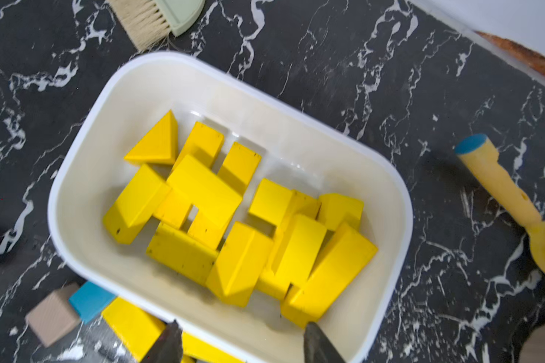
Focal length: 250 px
would 5 cm of forward travel leave the gripper short of the short yellow block seen at (146, 191)
Answer: Yes.
Which direction and how far sideways to align the fingertips with the white tub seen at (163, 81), in cm?
Answer: 6.5 cm to the left.
How far in the gripper's pointing direction does the white tub lie beyond the fingertips, in cm?
Answer: Roughly 14.9 cm.
In the approach direction, what's the distance between the fingertips and the yellow cube seen at (173, 249), in cm?
Answer: Roughly 11.3 cm.
so is the short yellow block seen at (146, 191) left of the tool tip or what
Answer: Yes.
